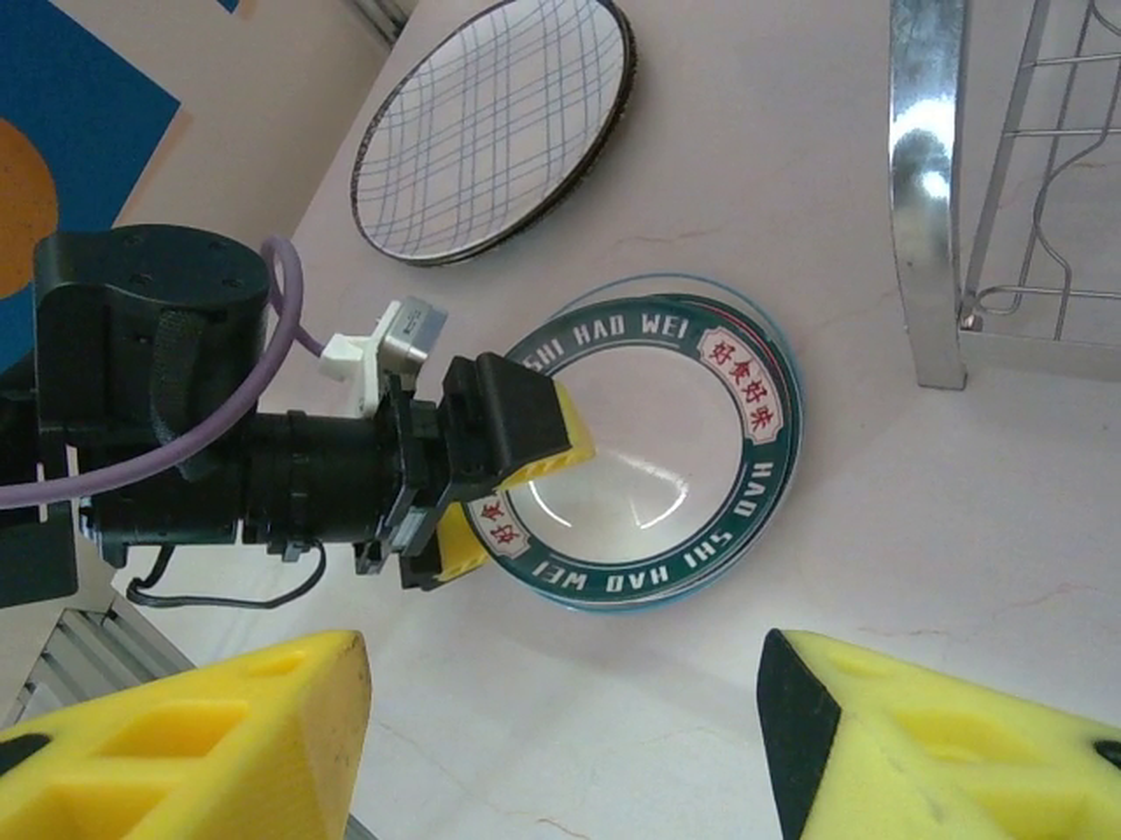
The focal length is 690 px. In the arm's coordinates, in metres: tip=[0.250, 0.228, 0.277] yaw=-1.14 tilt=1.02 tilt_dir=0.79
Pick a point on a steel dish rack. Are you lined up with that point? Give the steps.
Steel dish rack: at (1037, 310)
Spot straight below the gripper: (860, 728)
Error right in the image: about 0.110 m
Error up in the image: about 0.175 m
Image right, in the arm's axes = (cos(yaw), sin(yaw)) = (cos(-1.14), sin(-1.14)) = (0.418, -0.909)
Image up, in the arm's axes = (-sin(yaw), cos(yaw)) = (0.909, 0.418)
Move = error right * image right + error up * image up = 0.110 * (0.418, -0.909) + 0.175 * (0.909, 0.418) = (0.205, -0.027) m
Target = tip + move = (0.250, 0.228) + (0.205, -0.027) = (0.455, 0.201) m
Distance to move = sqrt(0.205^2 + (-0.027)^2) = 0.207 m
Lined up (within 0.02 m)? 0.207 >= 0.02, so no
